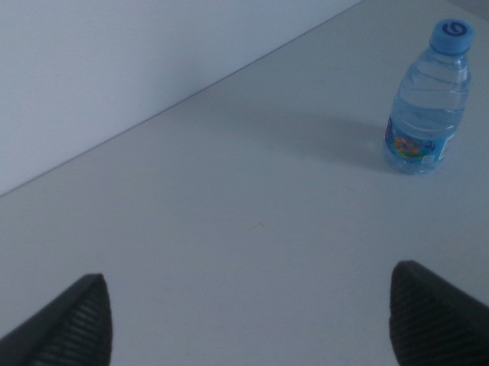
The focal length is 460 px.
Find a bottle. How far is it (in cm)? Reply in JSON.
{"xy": [429, 102], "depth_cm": 42.1}
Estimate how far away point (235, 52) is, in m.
0.602
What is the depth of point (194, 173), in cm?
52.7
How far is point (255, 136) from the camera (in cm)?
55.7
